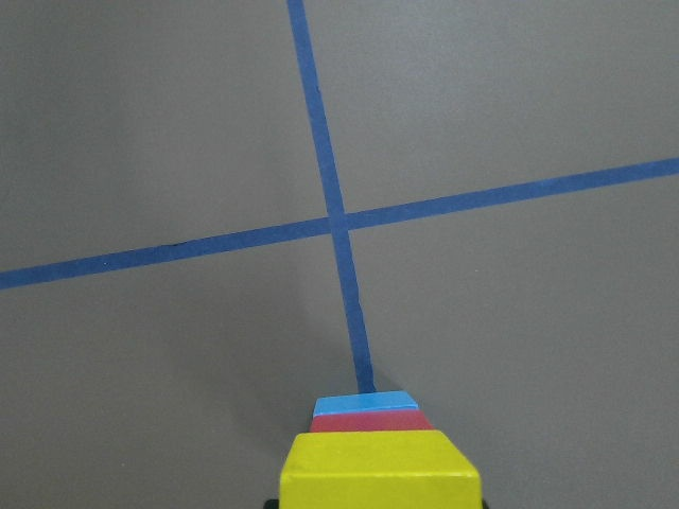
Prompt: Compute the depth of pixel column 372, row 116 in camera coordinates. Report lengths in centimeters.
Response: 29.3 centimeters

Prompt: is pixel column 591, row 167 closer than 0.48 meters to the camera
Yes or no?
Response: yes

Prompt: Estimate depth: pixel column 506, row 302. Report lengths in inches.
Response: 11.1 inches

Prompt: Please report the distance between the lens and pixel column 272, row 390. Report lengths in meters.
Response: 0.276 meters

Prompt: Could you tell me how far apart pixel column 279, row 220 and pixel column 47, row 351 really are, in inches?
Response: 5.9 inches

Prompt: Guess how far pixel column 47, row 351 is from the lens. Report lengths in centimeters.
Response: 27.7 centimeters

